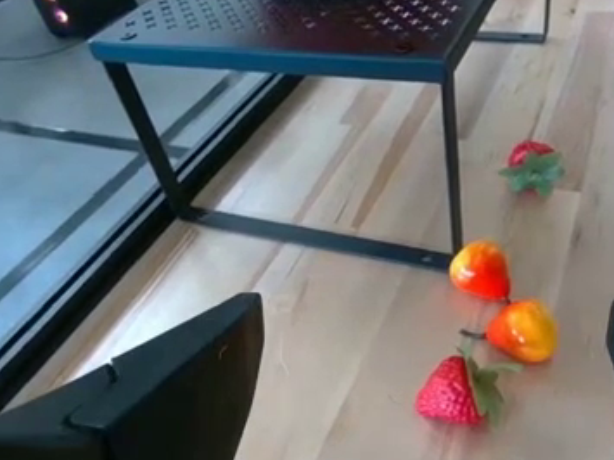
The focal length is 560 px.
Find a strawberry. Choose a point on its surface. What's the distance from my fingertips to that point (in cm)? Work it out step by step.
Where the fingertips would meet: pixel (442, 332), depth ≈ 11.0 cm
Strawberry: pixel (459, 400), depth ≈ 25.3 cm
Forward = object depth − fingertip depth = 25.3 − 11.0 = 14.3 cm
Right of the fingertips ≈ 2.1 cm
Down from the fingertips ≈ 5.6 cm
Distance = √(forward² + right² + down²) = √(14.3² + 2.1² + 5.6²) = 15.5 cm
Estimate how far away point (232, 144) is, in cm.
46.7
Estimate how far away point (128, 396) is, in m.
0.07
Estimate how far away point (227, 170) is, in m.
0.45
